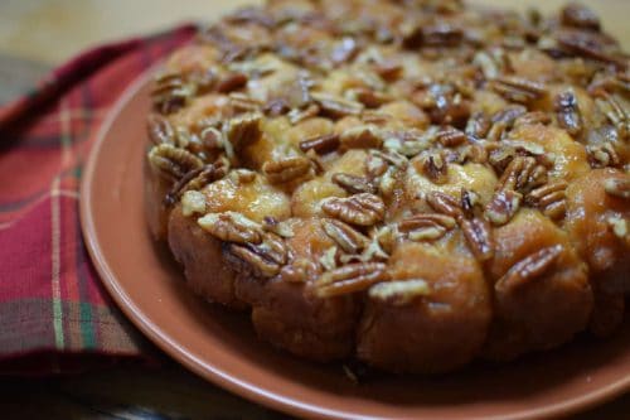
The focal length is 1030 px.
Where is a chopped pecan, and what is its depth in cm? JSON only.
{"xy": [349, 279], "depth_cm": 40.2}
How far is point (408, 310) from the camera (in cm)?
39.8
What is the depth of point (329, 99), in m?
0.49
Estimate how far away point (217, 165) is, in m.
0.46
